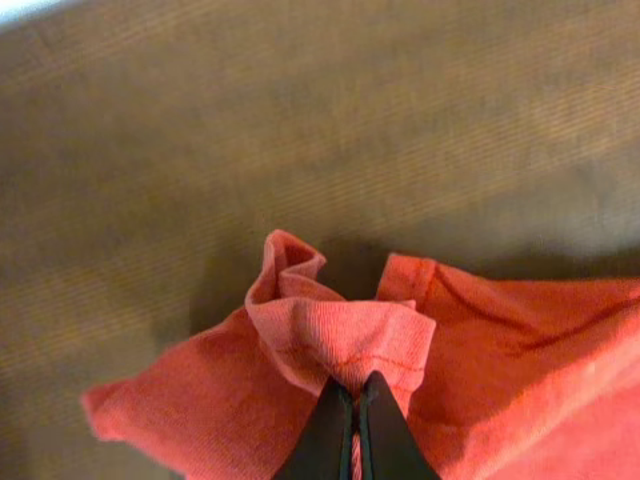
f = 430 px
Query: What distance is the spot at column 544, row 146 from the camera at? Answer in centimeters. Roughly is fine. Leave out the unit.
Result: 18
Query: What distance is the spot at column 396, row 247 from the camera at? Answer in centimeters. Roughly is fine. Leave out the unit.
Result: 19
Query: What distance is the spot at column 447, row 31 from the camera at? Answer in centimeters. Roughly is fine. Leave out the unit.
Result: 18
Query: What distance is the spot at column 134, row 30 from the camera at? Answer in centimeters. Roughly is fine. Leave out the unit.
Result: 20
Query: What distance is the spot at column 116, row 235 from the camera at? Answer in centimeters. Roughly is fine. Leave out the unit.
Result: 20
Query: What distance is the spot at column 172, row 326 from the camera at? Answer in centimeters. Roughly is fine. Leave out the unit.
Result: 20
